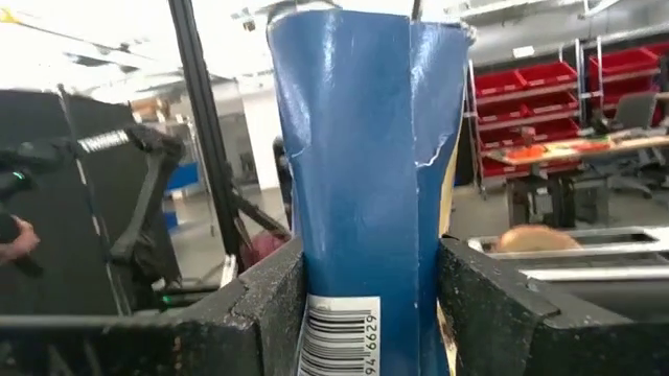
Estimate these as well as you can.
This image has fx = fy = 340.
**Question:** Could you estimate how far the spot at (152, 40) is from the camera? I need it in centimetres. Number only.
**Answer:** 388.7

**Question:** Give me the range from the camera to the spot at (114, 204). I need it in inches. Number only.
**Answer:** 100.1

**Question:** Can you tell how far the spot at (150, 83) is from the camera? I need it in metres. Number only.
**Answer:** 4.179

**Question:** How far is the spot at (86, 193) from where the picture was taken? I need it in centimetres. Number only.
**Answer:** 235.9

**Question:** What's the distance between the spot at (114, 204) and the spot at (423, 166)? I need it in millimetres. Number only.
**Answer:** 2993

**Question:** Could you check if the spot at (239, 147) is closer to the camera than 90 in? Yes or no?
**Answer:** no

